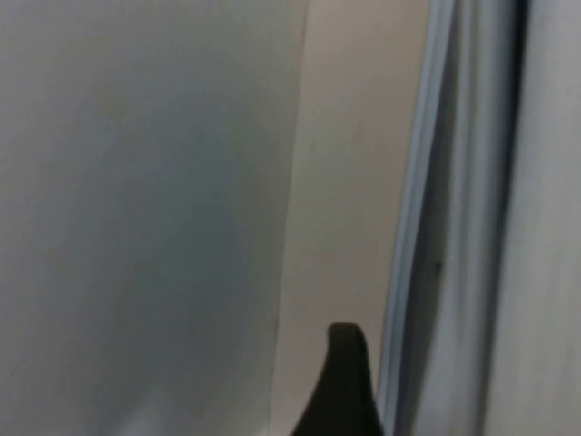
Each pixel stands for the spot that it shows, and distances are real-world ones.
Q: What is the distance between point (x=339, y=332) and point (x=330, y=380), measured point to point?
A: 0.022 m
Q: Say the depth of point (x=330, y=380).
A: 0.085 m
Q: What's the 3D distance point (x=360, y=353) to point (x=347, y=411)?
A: 0.021 m
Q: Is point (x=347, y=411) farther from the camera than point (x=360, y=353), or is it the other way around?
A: point (x=360, y=353)
